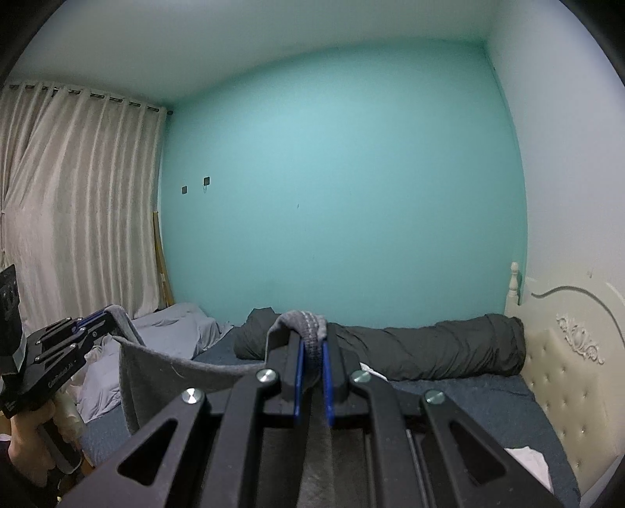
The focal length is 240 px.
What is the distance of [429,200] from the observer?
122.5cm

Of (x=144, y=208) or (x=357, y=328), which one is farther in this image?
(x=144, y=208)

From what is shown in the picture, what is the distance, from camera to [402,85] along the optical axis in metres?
1.124

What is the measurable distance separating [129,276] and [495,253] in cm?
259.9

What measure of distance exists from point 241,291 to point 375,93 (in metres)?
1.662

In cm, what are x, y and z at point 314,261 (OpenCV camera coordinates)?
(1.9, -4.9, 151.1)

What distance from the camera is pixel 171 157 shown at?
177.2 cm

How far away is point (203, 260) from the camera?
1792 mm

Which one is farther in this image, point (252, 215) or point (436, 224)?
point (252, 215)

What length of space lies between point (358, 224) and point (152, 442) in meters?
1.415

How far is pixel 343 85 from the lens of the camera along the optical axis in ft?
4.079

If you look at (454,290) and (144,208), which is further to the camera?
(144,208)

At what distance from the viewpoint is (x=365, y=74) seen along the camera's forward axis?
118.0 cm

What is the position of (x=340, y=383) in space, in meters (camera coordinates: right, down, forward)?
(0.010, 0.039, 0.076)

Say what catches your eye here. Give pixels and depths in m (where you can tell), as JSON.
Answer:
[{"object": "cream headboard", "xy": [566, 375]}, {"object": "dark duvet", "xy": [430, 352], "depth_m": 1.106}]

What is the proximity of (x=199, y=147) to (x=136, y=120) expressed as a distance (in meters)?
0.712

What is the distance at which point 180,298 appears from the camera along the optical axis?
1952mm

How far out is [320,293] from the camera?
152.7 cm
